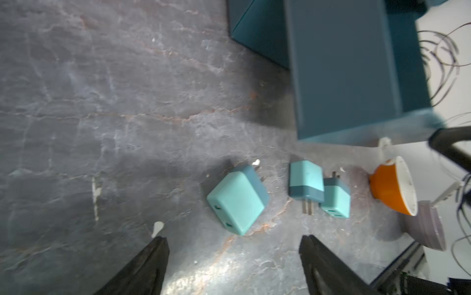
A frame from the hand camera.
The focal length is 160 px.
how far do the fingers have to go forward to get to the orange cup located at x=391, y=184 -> About 20.5cm
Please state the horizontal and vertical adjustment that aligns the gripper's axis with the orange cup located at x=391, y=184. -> 32.1cm to the right / 12.3cm down
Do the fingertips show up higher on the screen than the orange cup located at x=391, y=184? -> No
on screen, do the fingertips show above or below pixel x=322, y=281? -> Above
